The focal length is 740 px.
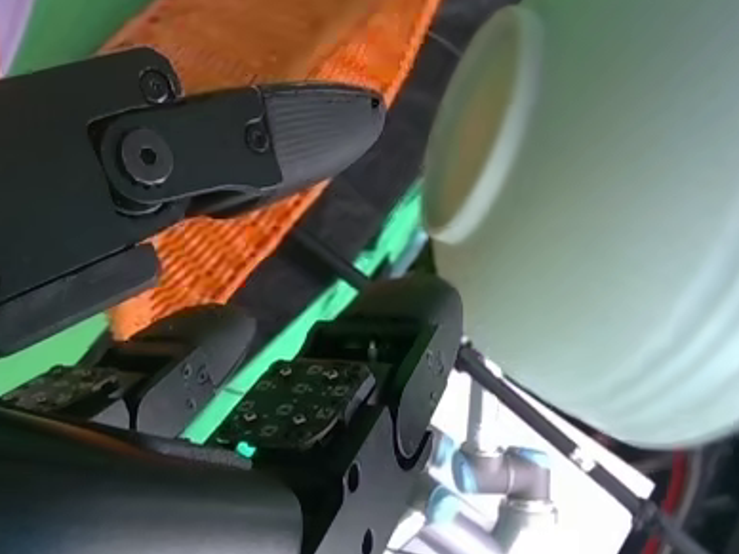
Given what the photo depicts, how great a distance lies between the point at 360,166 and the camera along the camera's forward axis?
3.574 feet

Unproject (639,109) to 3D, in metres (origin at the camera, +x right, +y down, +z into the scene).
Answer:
(0.097, -0.060, 0.277)

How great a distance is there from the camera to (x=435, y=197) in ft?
1.127

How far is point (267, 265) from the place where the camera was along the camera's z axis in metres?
0.986

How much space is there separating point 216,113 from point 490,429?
1.827 m

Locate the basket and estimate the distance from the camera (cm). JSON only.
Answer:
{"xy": [269, 4], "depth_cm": 34.3}

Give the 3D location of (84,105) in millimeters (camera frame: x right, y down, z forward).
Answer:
(-31, -19, 80)

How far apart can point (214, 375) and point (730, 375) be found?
22.1 cm

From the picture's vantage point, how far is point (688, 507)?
377.1 centimetres

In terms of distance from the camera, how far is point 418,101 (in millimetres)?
1165

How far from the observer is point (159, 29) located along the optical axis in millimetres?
319

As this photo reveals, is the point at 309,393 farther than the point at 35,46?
No

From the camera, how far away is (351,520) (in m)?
0.100

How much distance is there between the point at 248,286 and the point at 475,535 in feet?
3.638

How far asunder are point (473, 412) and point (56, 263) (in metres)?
1.843

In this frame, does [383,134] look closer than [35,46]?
No

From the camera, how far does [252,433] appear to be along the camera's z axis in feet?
0.352

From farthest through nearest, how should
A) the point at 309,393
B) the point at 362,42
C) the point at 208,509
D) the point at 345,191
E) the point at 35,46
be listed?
the point at 345,191 → the point at 362,42 → the point at 35,46 → the point at 309,393 → the point at 208,509

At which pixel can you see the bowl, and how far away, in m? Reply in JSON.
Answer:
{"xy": [690, 164], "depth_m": 0.266}
